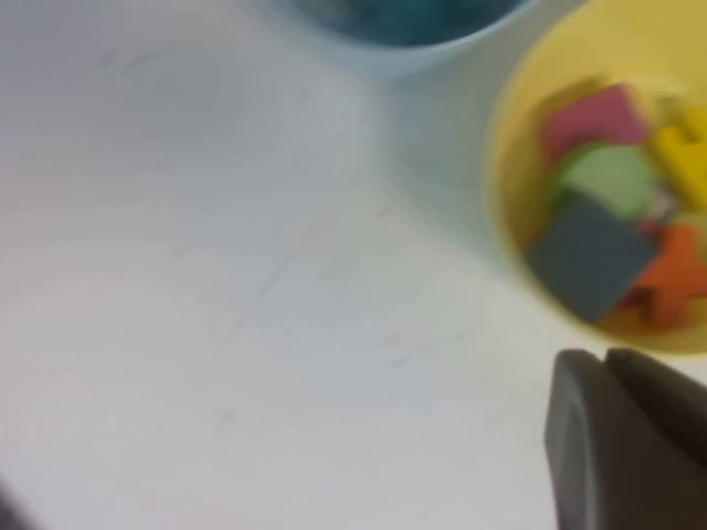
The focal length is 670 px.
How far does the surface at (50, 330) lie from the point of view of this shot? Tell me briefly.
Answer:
Looking through the camera, the surface at (50, 330) is about 25.3 cm away.
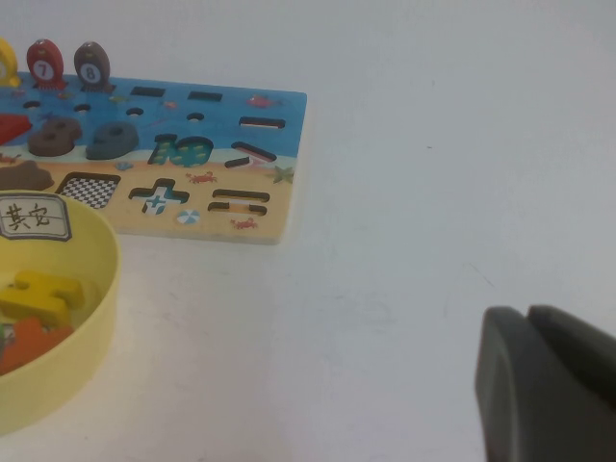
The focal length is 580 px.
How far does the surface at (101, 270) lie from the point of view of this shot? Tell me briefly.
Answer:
Looking through the camera, the surface at (101, 270) is about 28.3 cm away.
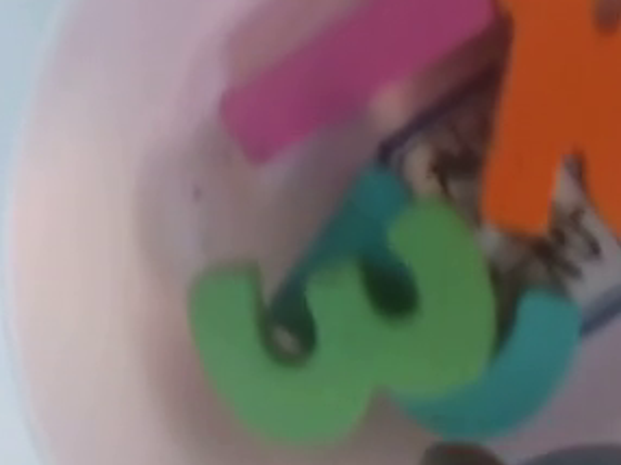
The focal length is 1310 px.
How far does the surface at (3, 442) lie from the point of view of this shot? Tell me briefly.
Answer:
Looking through the camera, the surface at (3, 442) is about 20.6 cm away.
